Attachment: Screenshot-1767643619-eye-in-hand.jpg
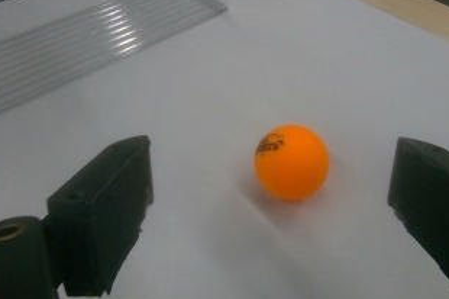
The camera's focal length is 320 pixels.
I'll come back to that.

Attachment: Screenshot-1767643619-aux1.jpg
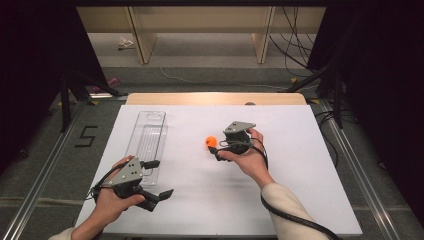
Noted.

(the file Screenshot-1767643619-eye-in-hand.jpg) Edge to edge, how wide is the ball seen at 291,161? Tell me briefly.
About 3.9 centimetres across.
